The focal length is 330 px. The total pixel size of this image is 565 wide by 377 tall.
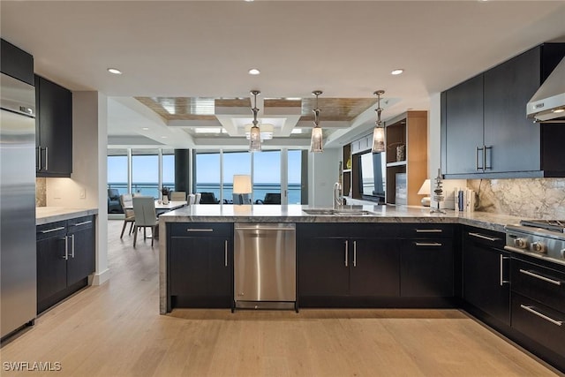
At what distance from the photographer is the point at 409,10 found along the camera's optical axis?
2.09 metres

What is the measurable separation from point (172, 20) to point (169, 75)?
1156mm

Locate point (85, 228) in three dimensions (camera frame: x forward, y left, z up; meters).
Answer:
(3.71, 2.23, -0.45)

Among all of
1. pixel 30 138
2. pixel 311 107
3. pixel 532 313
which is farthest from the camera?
pixel 311 107

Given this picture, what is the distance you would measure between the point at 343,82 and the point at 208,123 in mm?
3831

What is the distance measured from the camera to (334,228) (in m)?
3.16

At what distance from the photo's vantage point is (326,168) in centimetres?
1056

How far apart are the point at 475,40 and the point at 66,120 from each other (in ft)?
13.8

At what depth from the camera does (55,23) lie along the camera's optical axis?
2.25 m

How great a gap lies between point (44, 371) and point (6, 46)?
7.82 feet

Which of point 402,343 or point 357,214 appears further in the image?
point 357,214

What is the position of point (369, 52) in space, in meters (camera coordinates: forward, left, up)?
(2.76, -0.73, 1.14)

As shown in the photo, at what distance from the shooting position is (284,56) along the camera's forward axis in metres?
2.84

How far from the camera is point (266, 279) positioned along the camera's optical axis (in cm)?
316

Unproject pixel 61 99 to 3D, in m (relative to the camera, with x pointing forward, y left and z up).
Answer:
(3.72, 2.51, 1.01)

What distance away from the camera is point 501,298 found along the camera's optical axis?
8.54ft

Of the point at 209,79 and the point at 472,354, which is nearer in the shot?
the point at 472,354

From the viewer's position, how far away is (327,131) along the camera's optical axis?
28.1 feet

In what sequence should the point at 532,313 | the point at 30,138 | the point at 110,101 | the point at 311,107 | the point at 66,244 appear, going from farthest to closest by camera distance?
1. the point at 311,107
2. the point at 110,101
3. the point at 66,244
4. the point at 30,138
5. the point at 532,313

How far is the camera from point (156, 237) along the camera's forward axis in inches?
272

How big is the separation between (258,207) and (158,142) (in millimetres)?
6679

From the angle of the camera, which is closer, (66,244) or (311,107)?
(66,244)

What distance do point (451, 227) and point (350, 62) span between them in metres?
1.84
